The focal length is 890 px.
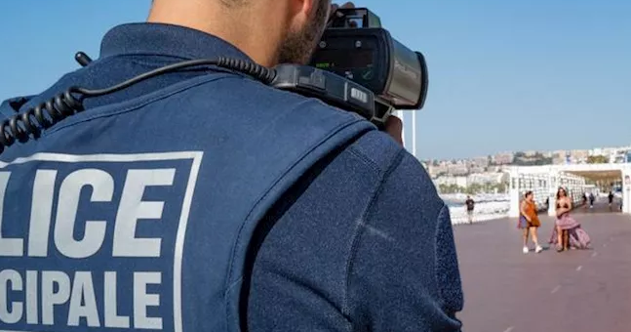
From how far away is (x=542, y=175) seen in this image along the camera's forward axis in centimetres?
6656

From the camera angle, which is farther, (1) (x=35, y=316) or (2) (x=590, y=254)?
(2) (x=590, y=254)

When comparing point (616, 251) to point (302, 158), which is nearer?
point (302, 158)

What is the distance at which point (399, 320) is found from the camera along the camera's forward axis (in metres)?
1.10

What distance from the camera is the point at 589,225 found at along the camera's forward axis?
40.9 metres

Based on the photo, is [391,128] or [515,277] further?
[515,277]

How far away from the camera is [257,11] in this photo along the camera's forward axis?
4.40ft

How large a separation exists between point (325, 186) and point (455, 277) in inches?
8.6

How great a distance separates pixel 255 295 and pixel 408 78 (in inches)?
35.0

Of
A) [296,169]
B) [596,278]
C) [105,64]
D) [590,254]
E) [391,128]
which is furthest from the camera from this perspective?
[590,254]

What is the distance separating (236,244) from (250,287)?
59mm

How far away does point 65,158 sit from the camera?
47.6 inches

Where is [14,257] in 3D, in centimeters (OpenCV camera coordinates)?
(-39, 12, 123)

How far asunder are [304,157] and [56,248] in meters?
0.35

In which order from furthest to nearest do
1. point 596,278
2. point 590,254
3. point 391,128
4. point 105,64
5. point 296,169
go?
point 590,254 > point 596,278 > point 391,128 > point 105,64 > point 296,169

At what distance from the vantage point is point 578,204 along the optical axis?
76.9 metres

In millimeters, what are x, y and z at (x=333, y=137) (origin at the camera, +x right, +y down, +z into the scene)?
(22, -36, 1109)

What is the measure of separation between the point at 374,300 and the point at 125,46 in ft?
1.79

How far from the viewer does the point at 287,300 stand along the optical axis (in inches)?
43.5

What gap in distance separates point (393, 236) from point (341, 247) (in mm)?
65

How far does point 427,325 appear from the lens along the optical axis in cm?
112

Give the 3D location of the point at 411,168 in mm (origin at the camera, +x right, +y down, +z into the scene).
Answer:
(124, 3, 1147)

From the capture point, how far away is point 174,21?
4.39 feet
